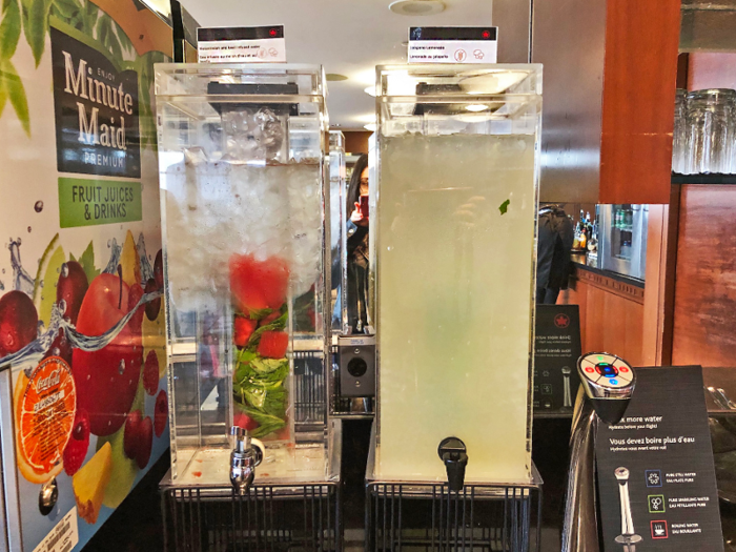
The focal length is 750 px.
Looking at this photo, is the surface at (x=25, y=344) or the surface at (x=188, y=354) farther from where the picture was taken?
surface at (x=188, y=354)

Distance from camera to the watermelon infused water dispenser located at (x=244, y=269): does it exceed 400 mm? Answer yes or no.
yes

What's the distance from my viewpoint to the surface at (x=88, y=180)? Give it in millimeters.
960

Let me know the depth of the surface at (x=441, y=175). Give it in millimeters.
921

